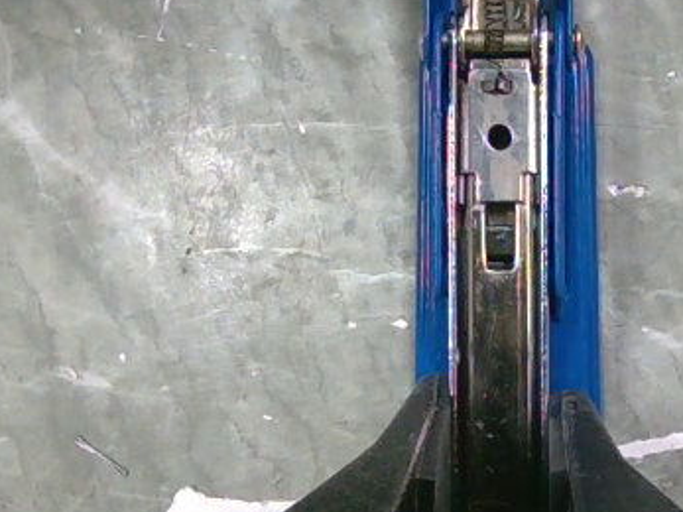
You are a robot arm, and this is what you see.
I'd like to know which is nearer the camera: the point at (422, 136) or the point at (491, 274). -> The point at (491, 274)
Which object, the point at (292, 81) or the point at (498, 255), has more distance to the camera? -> The point at (292, 81)
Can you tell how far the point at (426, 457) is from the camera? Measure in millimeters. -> 106 mm
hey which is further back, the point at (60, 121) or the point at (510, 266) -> The point at (60, 121)
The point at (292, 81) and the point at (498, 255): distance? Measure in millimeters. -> 64 mm
